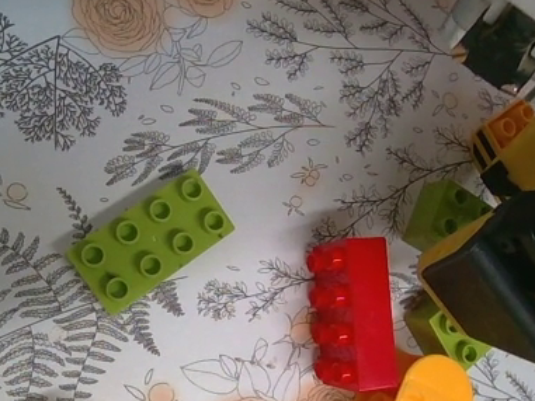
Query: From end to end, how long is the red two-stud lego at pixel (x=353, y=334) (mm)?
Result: 62
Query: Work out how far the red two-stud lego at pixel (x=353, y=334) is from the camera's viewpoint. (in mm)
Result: 223
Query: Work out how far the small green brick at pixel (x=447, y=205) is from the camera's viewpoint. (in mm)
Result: 258
